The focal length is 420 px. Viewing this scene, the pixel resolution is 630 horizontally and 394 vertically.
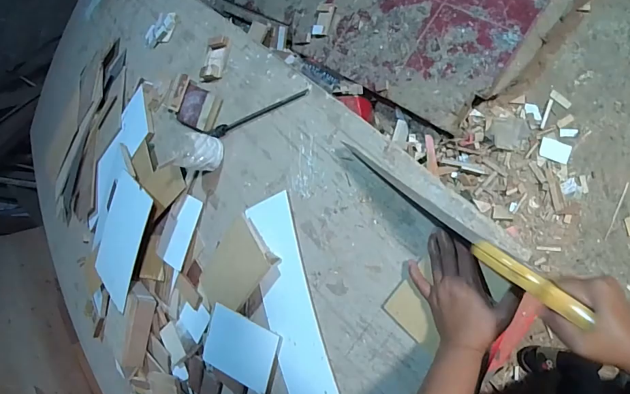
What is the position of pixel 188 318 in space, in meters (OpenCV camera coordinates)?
(-0.270, 0.233, 0.809)

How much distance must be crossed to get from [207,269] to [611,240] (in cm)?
102.7

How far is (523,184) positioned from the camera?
108.9cm

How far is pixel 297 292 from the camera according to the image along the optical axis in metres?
0.647

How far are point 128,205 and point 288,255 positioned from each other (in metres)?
0.426

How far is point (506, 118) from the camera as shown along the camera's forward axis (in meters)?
1.128

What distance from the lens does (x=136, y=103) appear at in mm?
1053

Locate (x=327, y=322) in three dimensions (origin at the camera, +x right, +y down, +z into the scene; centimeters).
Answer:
(1.4, 18.6, 61.6)

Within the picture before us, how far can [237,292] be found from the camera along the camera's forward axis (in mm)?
711

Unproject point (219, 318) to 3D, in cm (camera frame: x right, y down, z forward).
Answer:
(-17.8, 20.5, 71.4)

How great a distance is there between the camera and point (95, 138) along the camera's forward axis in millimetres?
1172

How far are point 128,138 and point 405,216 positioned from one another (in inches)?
32.07

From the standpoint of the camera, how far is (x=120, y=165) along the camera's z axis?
0.986m

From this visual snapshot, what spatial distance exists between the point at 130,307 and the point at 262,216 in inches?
15.00

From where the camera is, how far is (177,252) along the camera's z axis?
2.726ft

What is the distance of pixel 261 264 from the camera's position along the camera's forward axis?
682 mm

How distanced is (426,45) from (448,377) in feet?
3.535
